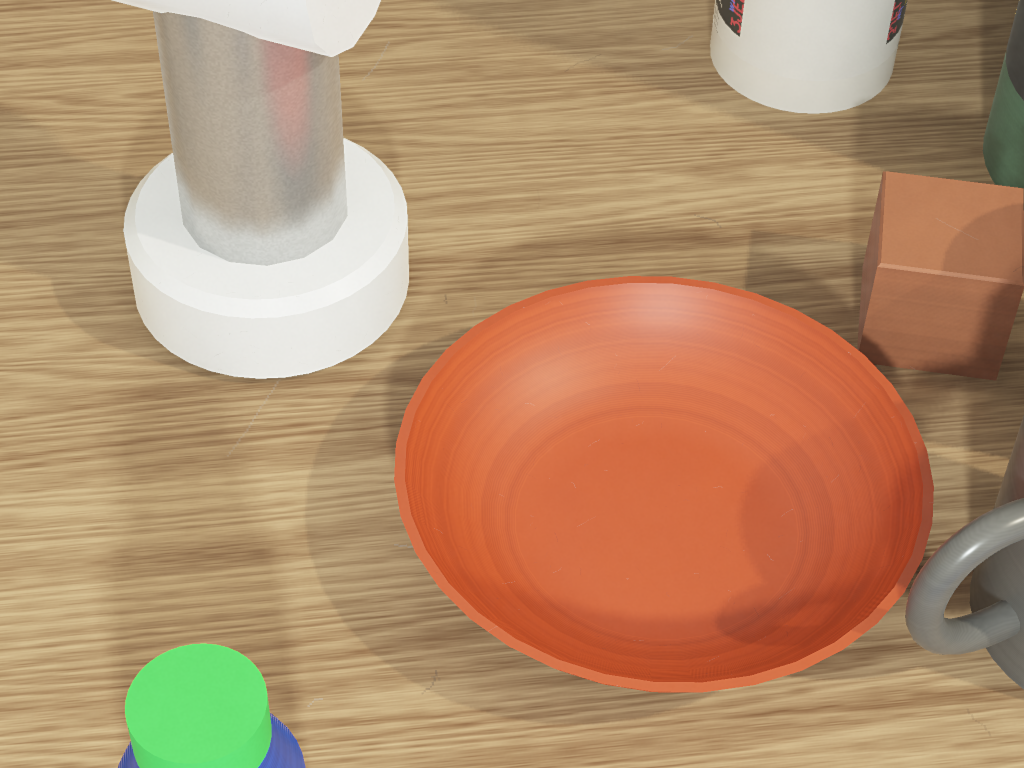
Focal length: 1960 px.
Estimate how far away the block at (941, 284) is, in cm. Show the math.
Actual size ≈ 6.1 cm
Endpoints: (930, 371), (956, 180)
Size in the image = √((956 - 930)² + (371 - 180)²) = 193 px
Distance = focal length · actual size / size in the image = 1960 · 6.1 / 193 = 61.9 cm
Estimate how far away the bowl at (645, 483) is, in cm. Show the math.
Actual size ≈ 15.2 cm
Endpoints: (394, 476), (933, 492)
Size in the image = √((933 - 394)² + (492 - 476)²) = 539 px
Distance = focal length · actual size / size in the image = 1960 · 15.2 / 539 = 55.3 cm
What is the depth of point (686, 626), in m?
0.551
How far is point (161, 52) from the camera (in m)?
0.560
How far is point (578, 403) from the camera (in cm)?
60.3
